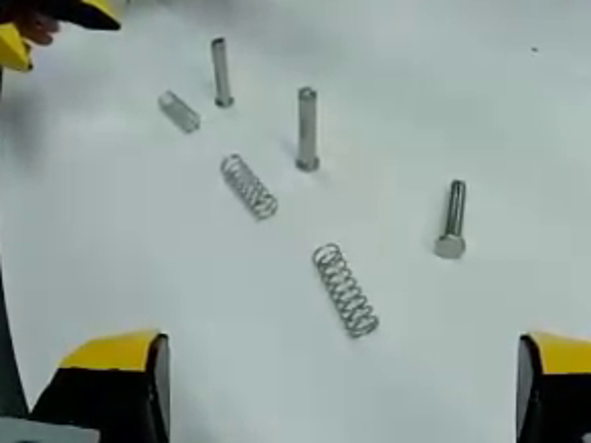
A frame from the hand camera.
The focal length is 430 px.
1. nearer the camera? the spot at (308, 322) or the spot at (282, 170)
the spot at (308, 322)
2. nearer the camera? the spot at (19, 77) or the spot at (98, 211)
the spot at (98, 211)
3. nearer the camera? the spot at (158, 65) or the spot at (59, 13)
the spot at (59, 13)
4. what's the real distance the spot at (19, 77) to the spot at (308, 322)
18.7 inches
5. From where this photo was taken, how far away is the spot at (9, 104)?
15.5 inches
